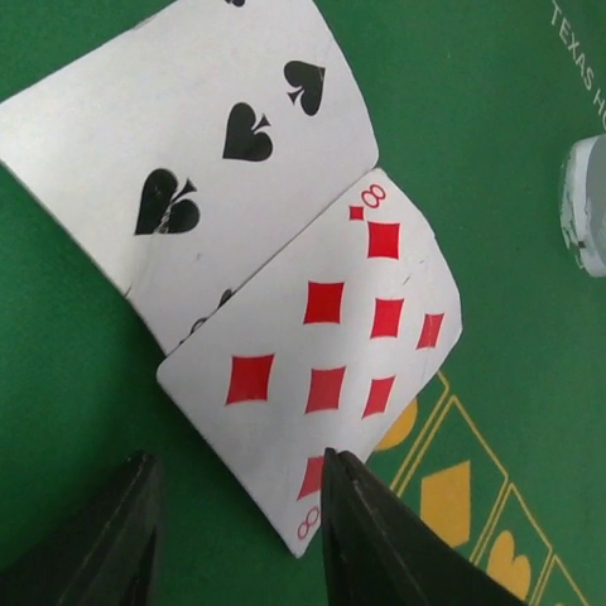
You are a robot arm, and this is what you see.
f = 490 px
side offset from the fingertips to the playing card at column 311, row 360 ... 0.6 inches to the right
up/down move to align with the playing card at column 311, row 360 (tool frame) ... 0.4 inches up
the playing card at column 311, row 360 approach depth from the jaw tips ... 1.1 inches
